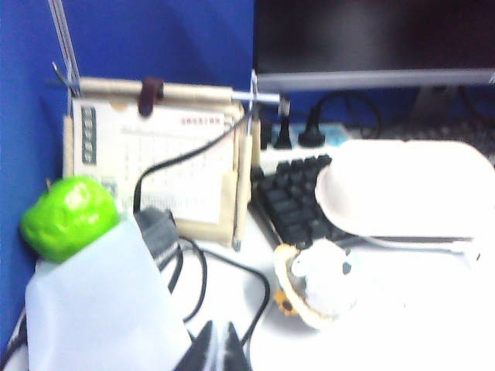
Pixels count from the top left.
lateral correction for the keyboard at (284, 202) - Right
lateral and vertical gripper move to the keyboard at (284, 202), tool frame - Right: 40 millimetres, down: 123 millimetres
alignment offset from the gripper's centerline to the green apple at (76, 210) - Left: 148 millimetres, down: 88 millimetres
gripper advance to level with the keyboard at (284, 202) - 263 millimetres
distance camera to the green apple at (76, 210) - 308 millimetres
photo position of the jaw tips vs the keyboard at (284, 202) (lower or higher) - Lower
